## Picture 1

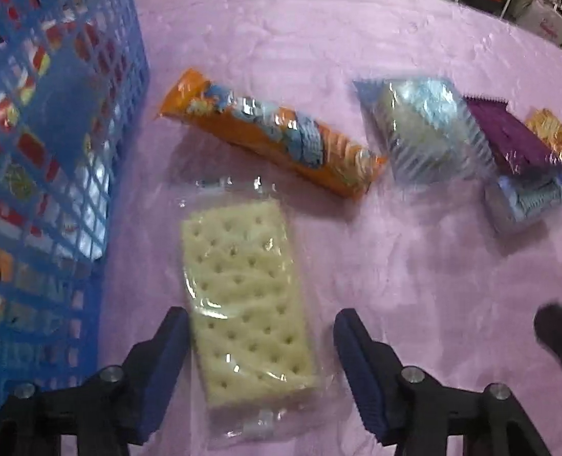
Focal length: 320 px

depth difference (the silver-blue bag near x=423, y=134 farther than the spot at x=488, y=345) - 22 millimeters
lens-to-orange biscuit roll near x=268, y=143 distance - 122 millimeters
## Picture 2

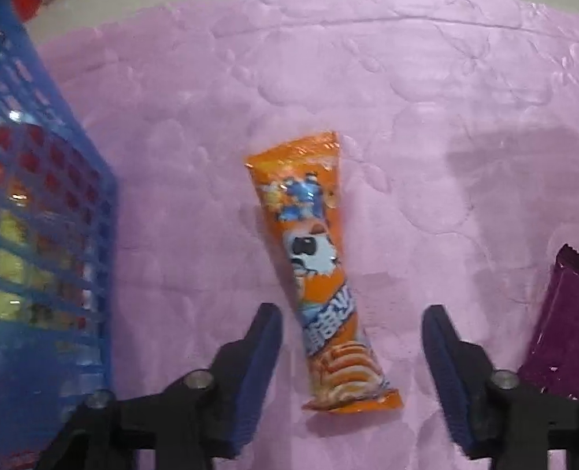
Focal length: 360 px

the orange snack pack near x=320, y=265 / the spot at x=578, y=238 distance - 130 millimeters
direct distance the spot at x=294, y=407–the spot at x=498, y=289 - 97 millimeters
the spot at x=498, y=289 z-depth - 129 millimeters
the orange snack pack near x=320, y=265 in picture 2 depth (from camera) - 115 millimeters
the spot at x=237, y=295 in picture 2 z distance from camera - 142 millimeters
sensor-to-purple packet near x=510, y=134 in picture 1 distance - 137 millimeters
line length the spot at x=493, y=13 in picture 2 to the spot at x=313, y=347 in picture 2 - 247 millimeters
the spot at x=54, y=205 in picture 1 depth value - 78 millimeters
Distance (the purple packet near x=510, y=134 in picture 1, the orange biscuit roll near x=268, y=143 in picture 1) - 138 millimeters
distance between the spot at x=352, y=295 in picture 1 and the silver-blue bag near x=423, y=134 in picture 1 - 81 millimeters
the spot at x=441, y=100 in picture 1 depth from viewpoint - 135 millimeters
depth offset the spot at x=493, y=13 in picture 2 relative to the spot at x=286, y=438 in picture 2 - 62 millimeters
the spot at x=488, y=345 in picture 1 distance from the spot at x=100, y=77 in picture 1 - 198 millimeters
